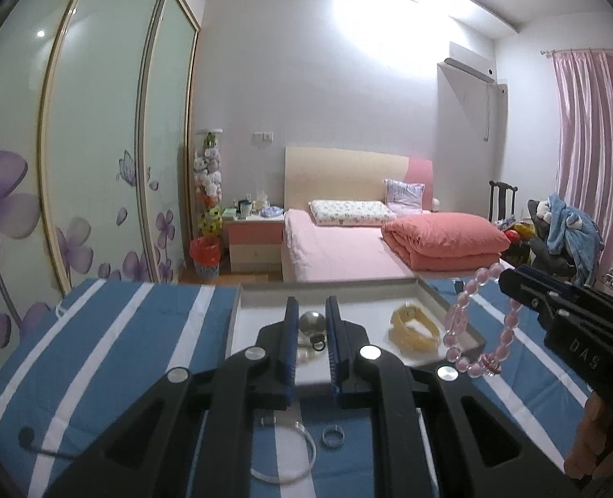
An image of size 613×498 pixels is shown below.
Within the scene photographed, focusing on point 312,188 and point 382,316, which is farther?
point 312,188

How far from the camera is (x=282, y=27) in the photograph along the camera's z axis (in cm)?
168.1

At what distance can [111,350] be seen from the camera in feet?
0.832

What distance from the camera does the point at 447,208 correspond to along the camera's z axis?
2.518 m

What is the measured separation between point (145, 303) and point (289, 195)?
6.263ft

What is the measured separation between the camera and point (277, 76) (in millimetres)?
1874

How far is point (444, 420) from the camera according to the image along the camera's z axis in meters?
0.049

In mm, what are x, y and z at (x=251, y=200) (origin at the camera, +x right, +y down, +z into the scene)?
(-500, -436, 2215)

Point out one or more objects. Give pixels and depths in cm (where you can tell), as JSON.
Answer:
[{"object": "worktop", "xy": [107, 345], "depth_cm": 26.1}, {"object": "tray", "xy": [451, 310]}, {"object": "small silver ball pendant", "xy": [312, 322], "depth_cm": 11.8}, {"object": "thin hoop", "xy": [284, 456]}, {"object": "yellow bangle", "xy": [414, 331]}, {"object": "ring", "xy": [333, 438]}]

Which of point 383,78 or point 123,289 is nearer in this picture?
point 123,289

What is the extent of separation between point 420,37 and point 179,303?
10.260 feet

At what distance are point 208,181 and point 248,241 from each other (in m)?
0.597

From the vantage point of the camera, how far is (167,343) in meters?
0.295

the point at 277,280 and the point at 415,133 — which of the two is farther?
the point at 415,133

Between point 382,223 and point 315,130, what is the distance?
3.324 feet

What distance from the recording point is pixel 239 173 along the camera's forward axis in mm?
2139

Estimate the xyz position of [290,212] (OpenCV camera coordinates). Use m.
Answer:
(-0.141, -0.316, 2.171)

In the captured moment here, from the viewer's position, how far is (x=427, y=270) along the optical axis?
1.251 m
